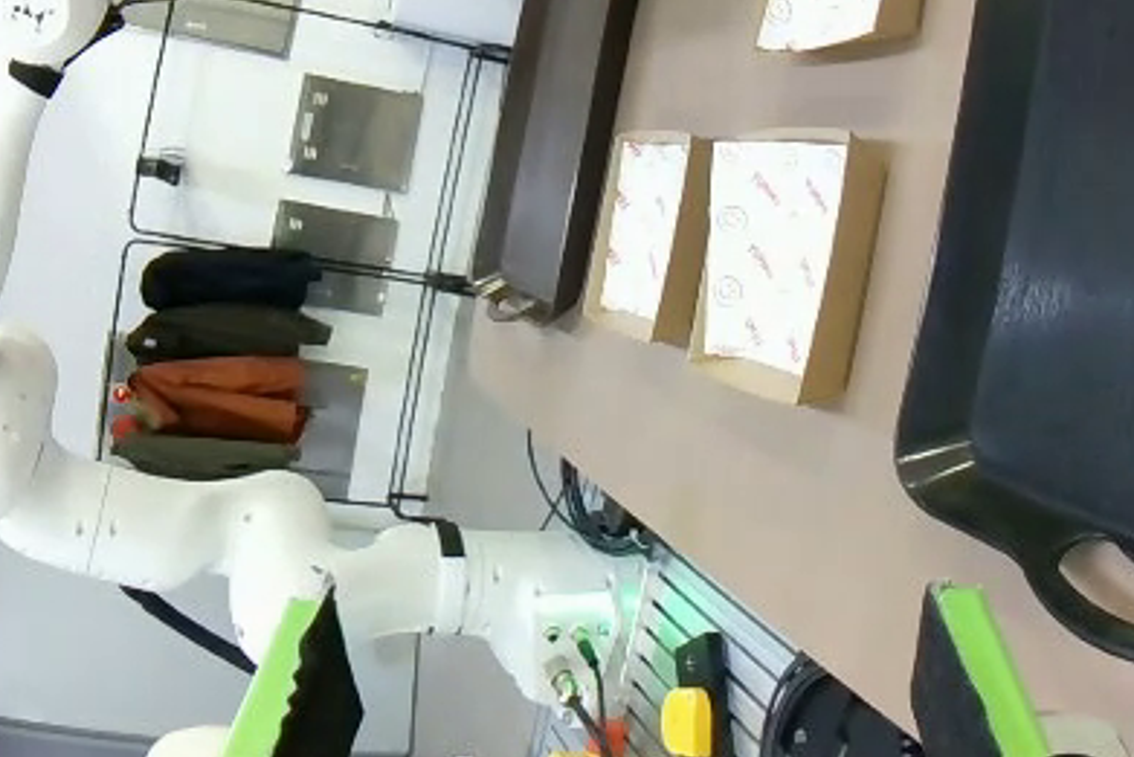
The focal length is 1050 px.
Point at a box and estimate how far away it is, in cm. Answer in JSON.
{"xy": [743, 247], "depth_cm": 62.3}
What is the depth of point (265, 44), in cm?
382.9
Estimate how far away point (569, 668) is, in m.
1.026
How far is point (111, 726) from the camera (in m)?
3.860
